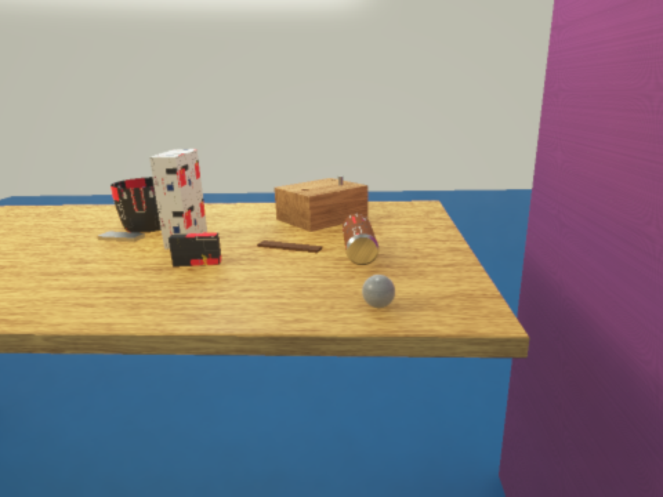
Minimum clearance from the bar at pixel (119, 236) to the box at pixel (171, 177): 7.2cm
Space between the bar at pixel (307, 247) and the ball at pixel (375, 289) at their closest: 20.8cm
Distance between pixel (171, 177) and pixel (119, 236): 19.9cm
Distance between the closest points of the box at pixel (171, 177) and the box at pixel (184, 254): 6.9cm
